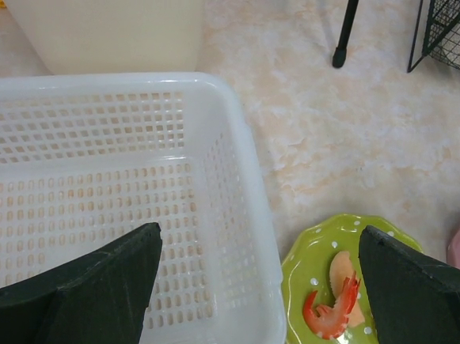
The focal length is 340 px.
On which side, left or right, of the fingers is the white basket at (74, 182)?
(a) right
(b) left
b
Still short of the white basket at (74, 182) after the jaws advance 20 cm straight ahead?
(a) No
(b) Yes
a
